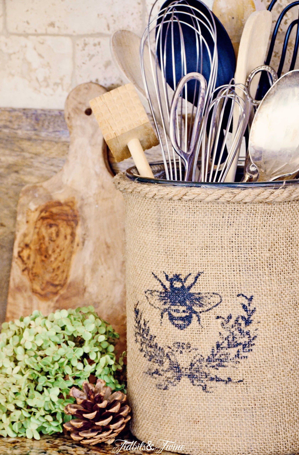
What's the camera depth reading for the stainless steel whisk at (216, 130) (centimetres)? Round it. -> approximately 62 centimeters
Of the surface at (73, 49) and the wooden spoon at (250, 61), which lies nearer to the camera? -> the wooden spoon at (250, 61)
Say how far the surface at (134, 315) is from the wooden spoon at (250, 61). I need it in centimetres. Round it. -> approximately 26 centimeters
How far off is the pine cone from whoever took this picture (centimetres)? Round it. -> approximately 56 centimeters
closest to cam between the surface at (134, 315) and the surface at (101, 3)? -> the surface at (134, 315)
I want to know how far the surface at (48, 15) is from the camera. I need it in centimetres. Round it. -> approximately 72 centimeters
